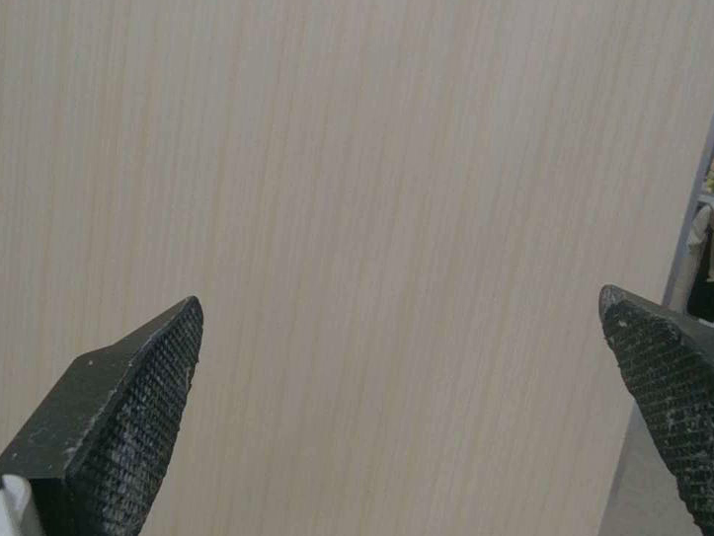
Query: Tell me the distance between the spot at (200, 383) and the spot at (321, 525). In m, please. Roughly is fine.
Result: 0.19
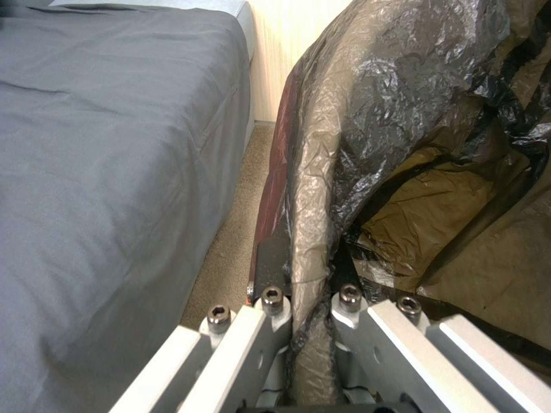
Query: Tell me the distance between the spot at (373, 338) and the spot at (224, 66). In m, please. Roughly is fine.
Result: 0.53
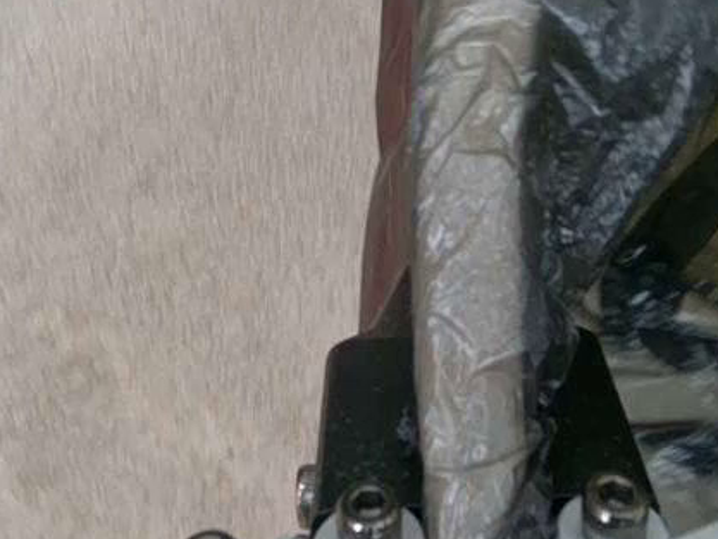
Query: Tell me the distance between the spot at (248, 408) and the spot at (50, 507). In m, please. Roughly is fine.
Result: 0.08
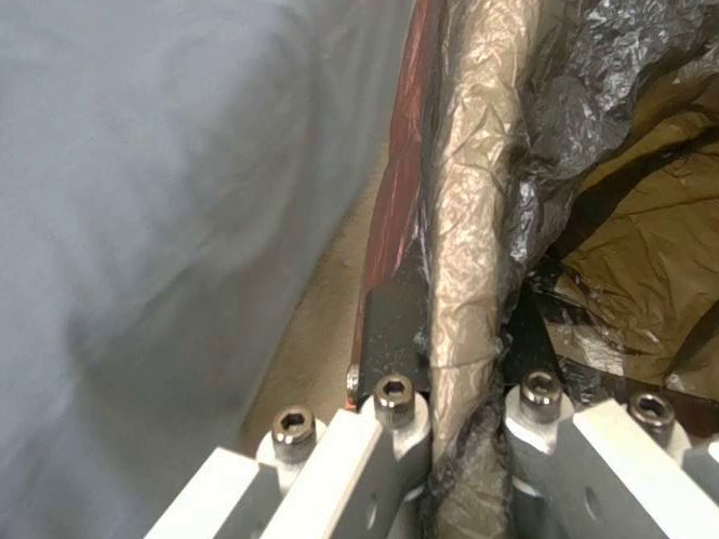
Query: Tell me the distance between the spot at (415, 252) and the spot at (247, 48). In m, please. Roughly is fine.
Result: 0.31
